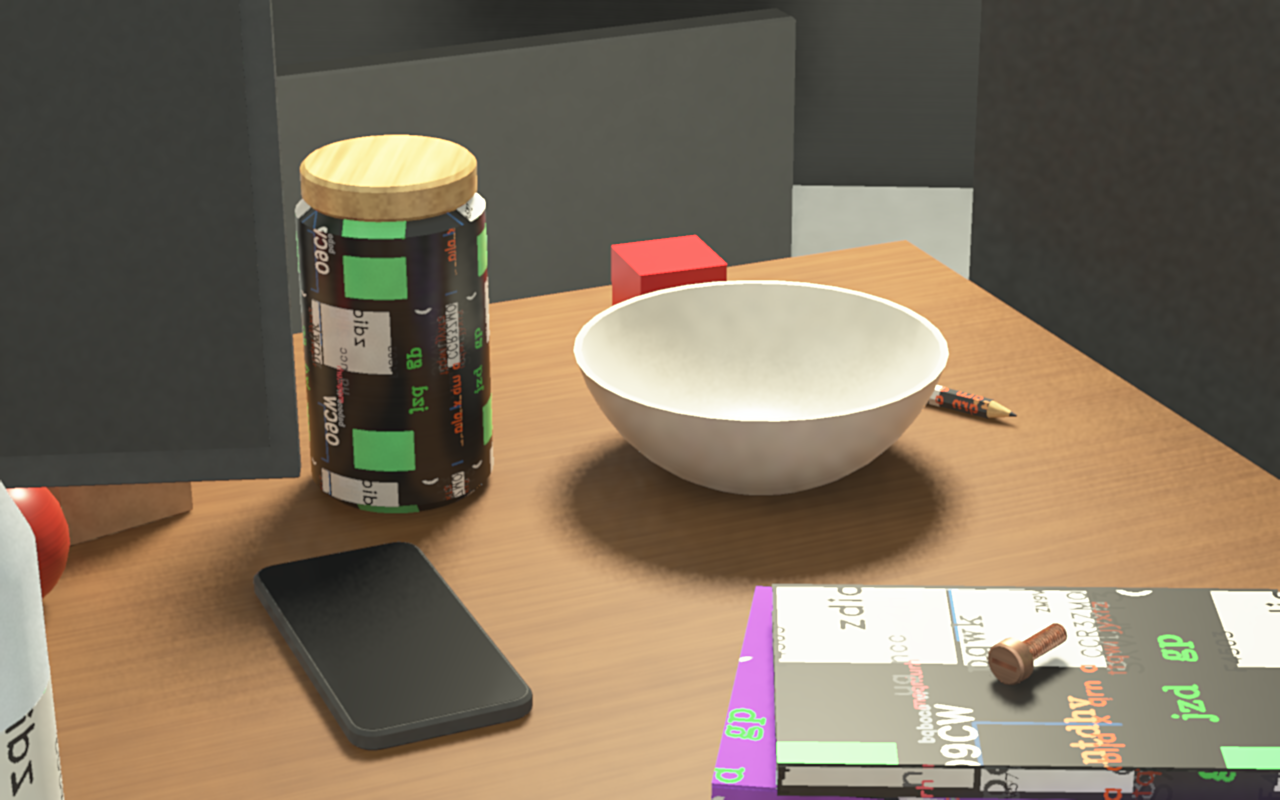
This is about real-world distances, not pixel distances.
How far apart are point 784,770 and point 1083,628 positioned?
14.3cm

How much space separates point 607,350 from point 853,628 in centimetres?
25.8

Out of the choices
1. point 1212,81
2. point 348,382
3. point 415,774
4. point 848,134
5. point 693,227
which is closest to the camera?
point 415,774

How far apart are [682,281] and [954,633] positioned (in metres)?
0.351

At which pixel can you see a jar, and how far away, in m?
[395,322], 1.030 m

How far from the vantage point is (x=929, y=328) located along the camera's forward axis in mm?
1113

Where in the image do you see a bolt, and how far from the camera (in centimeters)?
(1022, 654), 86.3 centimeters

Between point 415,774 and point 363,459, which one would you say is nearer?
point 415,774

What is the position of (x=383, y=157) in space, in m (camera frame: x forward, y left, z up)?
(1.047, 0.105, 0.099)

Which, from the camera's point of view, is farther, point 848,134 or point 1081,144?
point 848,134

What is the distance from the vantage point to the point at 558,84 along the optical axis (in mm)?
3271

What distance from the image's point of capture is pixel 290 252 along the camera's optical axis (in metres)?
3.210

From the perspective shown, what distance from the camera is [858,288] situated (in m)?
1.310

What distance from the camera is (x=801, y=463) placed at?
1043 mm

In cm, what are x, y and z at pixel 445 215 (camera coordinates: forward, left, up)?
(102.7, 7.8, 7.4)

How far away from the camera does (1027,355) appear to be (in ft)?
4.021

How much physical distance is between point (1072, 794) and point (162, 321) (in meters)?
0.326

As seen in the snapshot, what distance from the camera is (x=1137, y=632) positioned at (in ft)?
2.965

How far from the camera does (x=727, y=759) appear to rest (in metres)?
0.850
